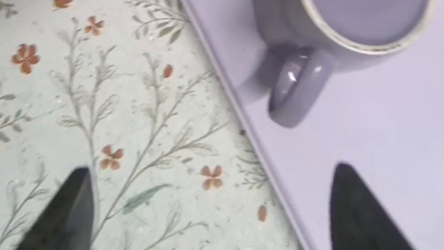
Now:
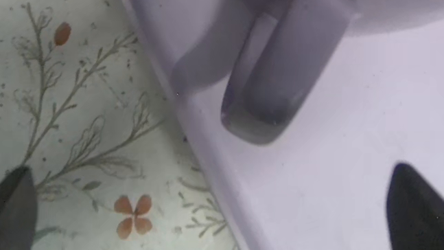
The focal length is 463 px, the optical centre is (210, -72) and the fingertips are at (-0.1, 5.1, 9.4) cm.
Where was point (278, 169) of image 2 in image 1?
[294, 150]
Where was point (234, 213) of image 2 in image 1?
[273, 174]
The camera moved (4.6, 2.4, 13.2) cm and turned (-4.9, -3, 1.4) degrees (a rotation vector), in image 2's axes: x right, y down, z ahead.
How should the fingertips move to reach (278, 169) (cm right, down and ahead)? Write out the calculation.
In image 1: (294, 150)
Lens distortion: small, but non-square pixels can throw off triangulation
Depth by eye ≈ 16.3 cm
Right of the camera ≈ 2.4 cm
Down from the camera ≈ 7.9 cm
From the fingertips = (right, down, depth) - fingertips = (2.4, 7.9, 16.3) - (-0.1, 5.1, 9.4) = (2.5, 2.8, 6.9) cm
Between the fingers? no
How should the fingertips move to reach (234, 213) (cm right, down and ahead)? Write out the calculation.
In image 1: (273, 174)
Lens distortion: small, but non-square pixels can throw off triangulation
Depth by eye ≈ 15.2 cm
Right of the camera ≈ 0.8 cm
Down from the camera ≈ 8.8 cm
From the fingertips = (right, down, depth) - fingertips = (0.8, 8.8, 15.2) - (-0.1, 5.1, 9.4) = (0.9, 3.7, 5.8) cm
Between the fingers? no
